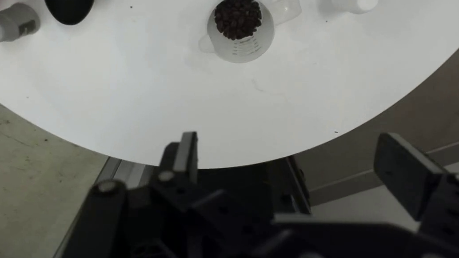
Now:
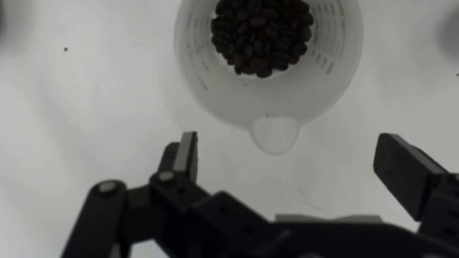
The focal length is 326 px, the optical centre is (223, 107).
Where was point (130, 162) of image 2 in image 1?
[165, 68]
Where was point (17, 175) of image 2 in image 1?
[100, 77]
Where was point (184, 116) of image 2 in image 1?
[194, 43]
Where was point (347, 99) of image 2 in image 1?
[276, 34]
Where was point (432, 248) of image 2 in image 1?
on the gripper
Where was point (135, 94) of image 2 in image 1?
[168, 31]
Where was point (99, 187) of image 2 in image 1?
on the gripper
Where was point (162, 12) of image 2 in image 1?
out of view
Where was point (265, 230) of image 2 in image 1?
on the gripper
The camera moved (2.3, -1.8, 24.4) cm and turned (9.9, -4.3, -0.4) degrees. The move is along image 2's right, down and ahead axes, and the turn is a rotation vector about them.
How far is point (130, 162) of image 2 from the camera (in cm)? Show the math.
Match in image 1: (165, 68)
Lens distortion: small
Corrected for the turn = (165, 68) rotated by (-9.9, 4.3, 0.4) degrees = (190, 124)
Parallax in x = 190 − 130 = 60 px
Pixels from centre = 190 − 223 = -33 px
Depth = (focal length × move right − pixels from centre × move ahead) ÷ parallax = (326 × 2.3 − (-33) × 24.4) ÷ 60 = (749.8 − (-805.2)) ÷ 60 = 1555 ÷ 60 = 25.9 cm
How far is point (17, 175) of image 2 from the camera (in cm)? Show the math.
Match in image 1: (100, 77)
Lens distortion: small
Corrected for the turn = (100, 77) rotated by (-9.9, 4.3, 0.4) degrees = (127, 133)
Parallax in x = 127 − 17 = 110 px
Pixels from centre = 127 − 223 = -96 px
Depth = (focal length × move right − pixels from centre × move ahead) ÷ parallax = (326 × 2.3 − (-96) × 24.4) ÷ 110 = (749.8 − (-2342.4)) ÷ 110 = 3092.2 ÷ 110 = 28.1 cm
